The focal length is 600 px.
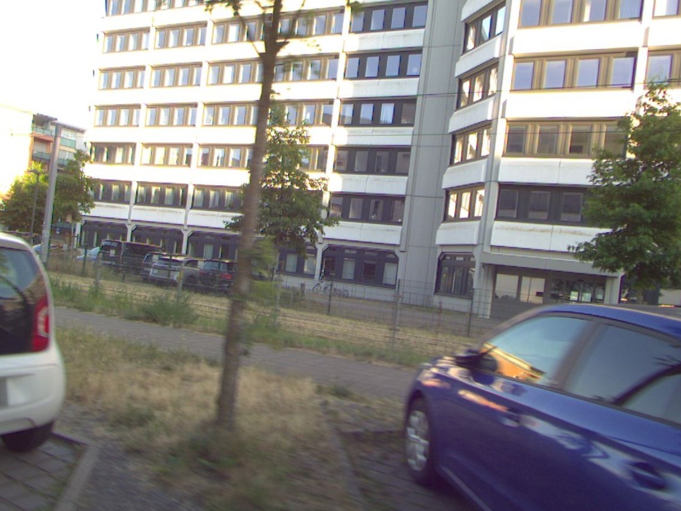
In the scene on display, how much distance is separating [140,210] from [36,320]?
156ft

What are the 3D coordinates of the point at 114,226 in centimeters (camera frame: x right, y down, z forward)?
(-1998, -247, 5175)

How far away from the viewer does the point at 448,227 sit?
34.4 metres

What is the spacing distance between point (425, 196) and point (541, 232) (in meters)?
10.6

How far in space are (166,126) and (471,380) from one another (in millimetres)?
48513

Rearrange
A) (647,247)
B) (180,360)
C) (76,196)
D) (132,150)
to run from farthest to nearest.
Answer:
1. (132,150)
2. (76,196)
3. (647,247)
4. (180,360)

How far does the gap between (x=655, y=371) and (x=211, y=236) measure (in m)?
45.5

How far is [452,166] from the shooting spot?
35.1m

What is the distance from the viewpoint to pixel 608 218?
772 inches

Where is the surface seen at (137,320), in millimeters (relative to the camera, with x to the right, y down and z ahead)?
(-3944, 1212, 11357)

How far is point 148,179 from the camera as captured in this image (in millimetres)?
48686

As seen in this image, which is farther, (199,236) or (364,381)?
(199,236)

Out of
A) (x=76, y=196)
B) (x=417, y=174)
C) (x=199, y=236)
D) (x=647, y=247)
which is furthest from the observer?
(x=199, y=236)

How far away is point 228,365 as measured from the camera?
23.9 feet

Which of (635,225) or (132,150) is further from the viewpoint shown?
(132,150)

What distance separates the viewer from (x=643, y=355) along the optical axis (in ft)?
8.78

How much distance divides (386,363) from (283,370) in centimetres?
258

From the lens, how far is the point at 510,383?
10.9 feet

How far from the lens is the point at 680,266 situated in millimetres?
18570

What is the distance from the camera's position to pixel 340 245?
41.6m

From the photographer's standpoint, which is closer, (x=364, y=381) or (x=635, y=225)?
(x=364, y=381)

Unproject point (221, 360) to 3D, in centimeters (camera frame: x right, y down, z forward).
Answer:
(-150, 128, 739)

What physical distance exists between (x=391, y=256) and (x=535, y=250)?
1190 centimetres
